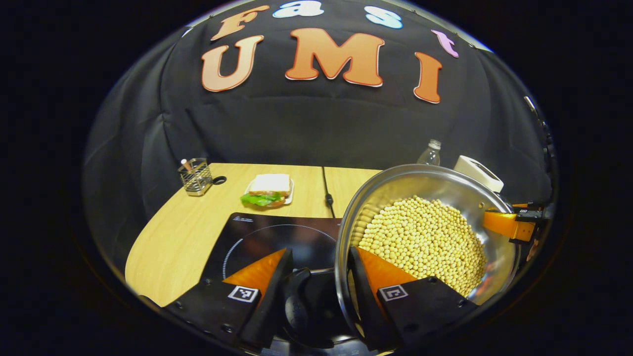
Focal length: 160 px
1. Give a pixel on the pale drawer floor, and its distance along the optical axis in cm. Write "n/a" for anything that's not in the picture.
n/a
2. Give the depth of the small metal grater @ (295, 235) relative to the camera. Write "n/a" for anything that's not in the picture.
n/a
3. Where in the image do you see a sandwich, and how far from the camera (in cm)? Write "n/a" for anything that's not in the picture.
(267, 191), 38.8 centimetres
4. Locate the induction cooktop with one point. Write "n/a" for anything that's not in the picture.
(256, 238)
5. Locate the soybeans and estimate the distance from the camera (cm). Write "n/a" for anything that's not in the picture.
(426, 242), 15.4 centimetres
